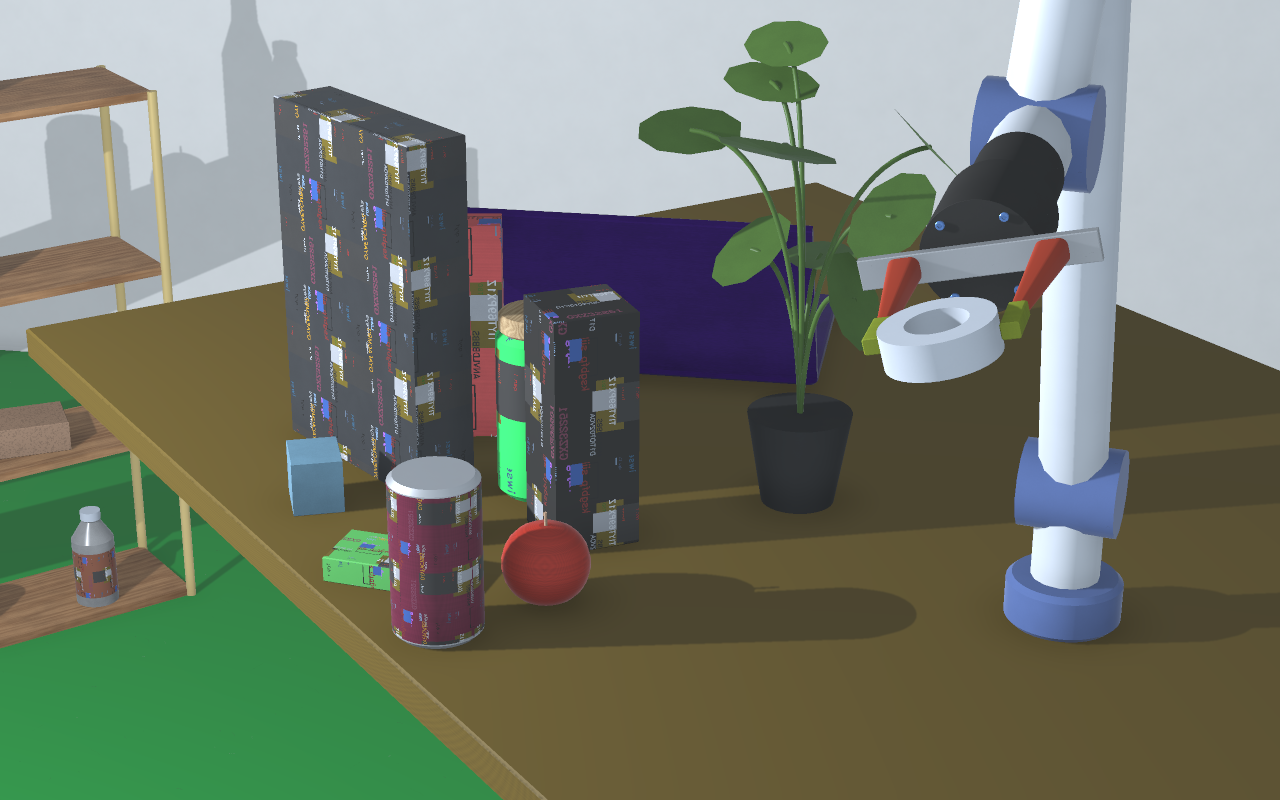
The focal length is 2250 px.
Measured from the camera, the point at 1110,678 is 1.5 m away.
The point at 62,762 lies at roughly 3.0 m from the camera.
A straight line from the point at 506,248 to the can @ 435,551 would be 0.5 m long.
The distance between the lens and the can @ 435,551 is 1.5 m.
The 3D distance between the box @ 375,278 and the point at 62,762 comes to 1.5 m.
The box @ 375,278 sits 1.8 m from the camera.
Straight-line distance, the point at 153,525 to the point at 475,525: 2.2 m.
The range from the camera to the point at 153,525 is 3.7 m.
